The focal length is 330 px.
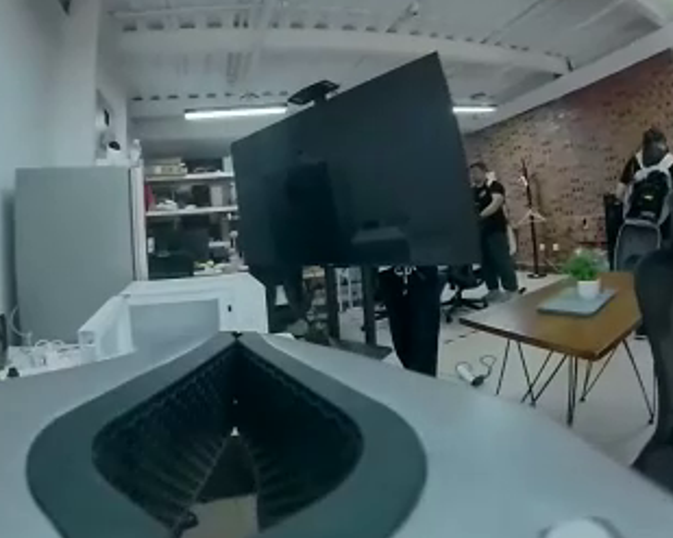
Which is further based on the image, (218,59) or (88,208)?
(218,59)

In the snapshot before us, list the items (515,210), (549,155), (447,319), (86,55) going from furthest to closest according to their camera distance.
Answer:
(515,210), (549,155), (447,319), (86,55)

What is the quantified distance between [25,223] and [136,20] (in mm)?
2027

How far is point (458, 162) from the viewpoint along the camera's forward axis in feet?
3.42

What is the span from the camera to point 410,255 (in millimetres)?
1228

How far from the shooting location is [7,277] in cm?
100.8

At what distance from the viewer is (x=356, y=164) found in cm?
126.7

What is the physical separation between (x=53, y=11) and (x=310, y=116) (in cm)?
179.1

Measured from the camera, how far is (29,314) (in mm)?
979

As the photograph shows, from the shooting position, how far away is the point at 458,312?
3676 mm

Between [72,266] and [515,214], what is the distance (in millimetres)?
5703

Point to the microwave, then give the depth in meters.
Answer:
[164, 319], 0.944 meters

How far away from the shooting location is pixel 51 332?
3.382 ft

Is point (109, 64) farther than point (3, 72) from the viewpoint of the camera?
Yes

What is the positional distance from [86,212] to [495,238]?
383.9 cm

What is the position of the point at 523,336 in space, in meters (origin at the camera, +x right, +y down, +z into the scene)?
(0.642, 0.248, 1.161)

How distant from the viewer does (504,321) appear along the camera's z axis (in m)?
1.32

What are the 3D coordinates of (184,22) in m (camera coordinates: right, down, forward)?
(-1.160, -1.974, 1.980)
